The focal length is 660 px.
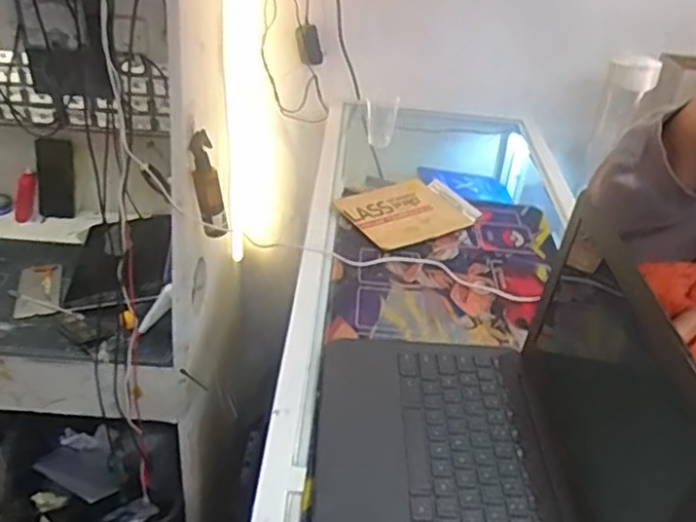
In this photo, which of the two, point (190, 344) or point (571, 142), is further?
point (571, 142)

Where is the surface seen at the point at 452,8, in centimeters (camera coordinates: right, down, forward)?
(20.6, -50.1, 129.5)

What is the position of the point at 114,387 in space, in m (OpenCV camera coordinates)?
(-0.372, 0.201, 1.059)

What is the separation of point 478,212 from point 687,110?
37.3 cm

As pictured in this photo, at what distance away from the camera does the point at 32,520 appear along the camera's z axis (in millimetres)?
1210

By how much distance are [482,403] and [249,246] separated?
0.959m

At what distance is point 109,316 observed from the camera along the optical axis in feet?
3.647

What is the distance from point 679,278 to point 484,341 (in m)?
0.203

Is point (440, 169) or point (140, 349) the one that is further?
point (440, 169)

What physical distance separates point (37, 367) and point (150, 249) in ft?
1.198

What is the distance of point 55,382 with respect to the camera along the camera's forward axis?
3.557 feet

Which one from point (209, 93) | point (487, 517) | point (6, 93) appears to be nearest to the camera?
point (487, 517)

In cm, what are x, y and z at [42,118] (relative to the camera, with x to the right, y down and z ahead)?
(-55.8, -26.0, 120.8)

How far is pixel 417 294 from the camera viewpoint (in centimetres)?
77.1

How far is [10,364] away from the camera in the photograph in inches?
41.76

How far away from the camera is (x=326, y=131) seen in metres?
1.264

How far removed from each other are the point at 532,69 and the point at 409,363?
3.016 feet

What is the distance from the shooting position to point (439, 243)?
0.858 metres

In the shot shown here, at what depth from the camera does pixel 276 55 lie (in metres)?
1.212

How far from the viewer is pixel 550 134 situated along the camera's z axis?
1.391 metres

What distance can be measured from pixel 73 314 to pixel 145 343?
148 mm

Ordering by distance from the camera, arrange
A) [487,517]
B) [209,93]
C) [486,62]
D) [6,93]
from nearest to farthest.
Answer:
[487,517]
[209,93]
[6,93]
[486,62]
